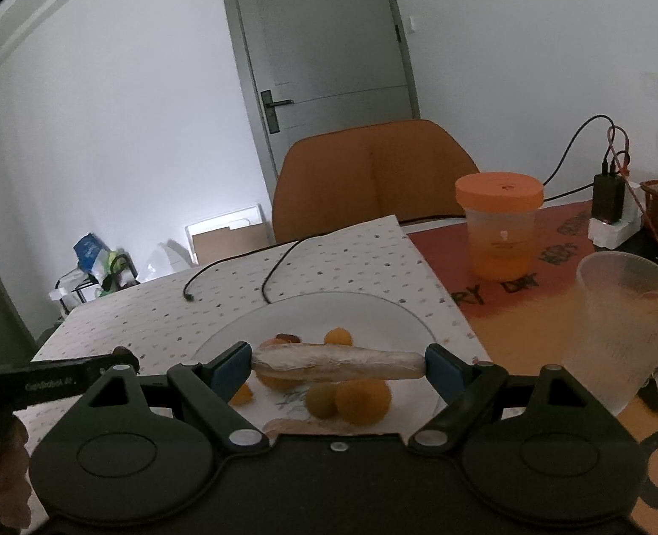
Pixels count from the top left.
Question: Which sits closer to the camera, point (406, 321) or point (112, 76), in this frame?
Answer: point (406, 321)

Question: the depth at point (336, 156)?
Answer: about 67.1 cm

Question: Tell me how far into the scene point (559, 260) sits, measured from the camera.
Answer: about 32.0 cm

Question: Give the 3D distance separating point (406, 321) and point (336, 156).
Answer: about 51.7 cm

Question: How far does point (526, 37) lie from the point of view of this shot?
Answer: about 54.3 cm

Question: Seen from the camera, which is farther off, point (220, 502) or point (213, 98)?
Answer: point (213, 98)

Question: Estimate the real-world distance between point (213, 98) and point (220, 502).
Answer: about 173.2 cm

